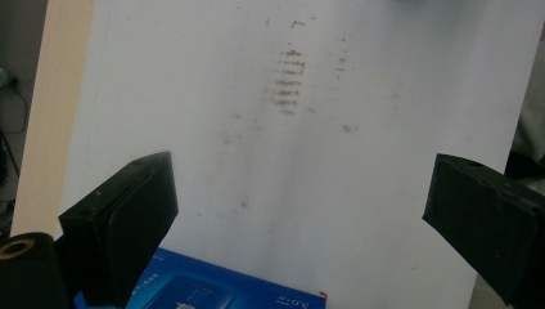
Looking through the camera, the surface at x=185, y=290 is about 268 mm away.
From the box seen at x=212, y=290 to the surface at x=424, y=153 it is 259 mm.
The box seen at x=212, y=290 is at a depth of 280 mm.
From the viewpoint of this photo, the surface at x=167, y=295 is 256 mm away.
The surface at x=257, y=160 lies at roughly 320 mm from the camera.
